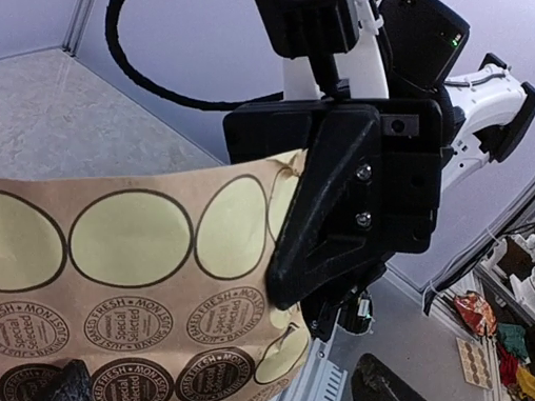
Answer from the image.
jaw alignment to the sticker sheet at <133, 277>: Left: 2.1 cm / up: 3.3 cm.
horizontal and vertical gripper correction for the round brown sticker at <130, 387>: Left: 2.6 cm / down: 0.4 cm.
